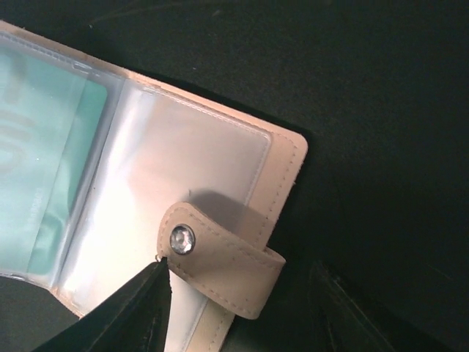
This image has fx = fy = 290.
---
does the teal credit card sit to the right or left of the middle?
left
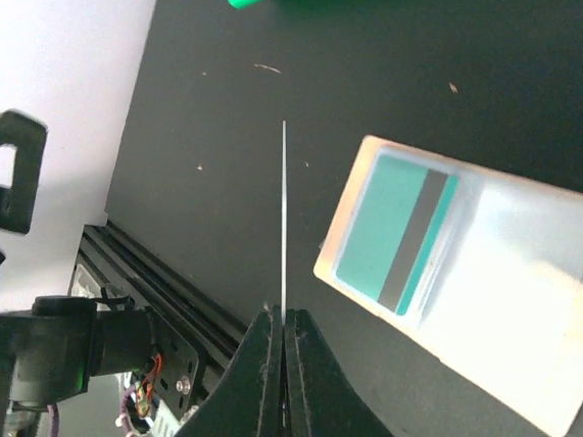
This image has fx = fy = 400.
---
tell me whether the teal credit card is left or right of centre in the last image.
right
